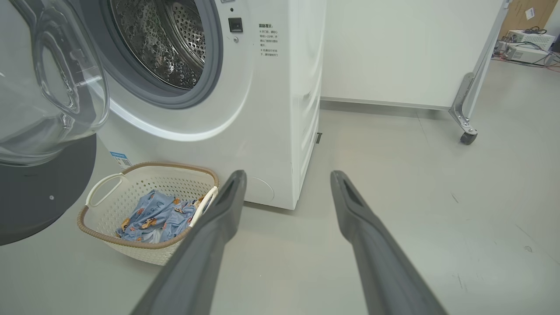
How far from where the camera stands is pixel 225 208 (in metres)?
0.084

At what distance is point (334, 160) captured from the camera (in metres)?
0.788

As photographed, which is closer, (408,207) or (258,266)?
(258,266)

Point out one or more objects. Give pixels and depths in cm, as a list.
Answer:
- caster [467,138]: 80.8 cm

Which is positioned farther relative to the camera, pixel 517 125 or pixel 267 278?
pixel 517 125

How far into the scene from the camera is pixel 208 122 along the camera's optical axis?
0.484 meters

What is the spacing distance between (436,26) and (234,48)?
819 mm

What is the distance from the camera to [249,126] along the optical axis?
1.453ft

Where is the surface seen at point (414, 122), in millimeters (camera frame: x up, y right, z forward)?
(229, 615, 967)

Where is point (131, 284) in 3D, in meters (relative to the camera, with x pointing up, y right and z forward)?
(-0.257, -0.343, 0.478)

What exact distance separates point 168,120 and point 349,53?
0.765m

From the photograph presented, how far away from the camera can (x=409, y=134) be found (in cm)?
89.6

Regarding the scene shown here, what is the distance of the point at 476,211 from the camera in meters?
0.578

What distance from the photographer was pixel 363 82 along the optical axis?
93.6 cm

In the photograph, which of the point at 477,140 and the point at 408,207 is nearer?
the point at 408,207

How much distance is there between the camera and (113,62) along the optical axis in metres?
0.465

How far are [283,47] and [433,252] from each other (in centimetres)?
55.7

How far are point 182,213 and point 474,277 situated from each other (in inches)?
26.90
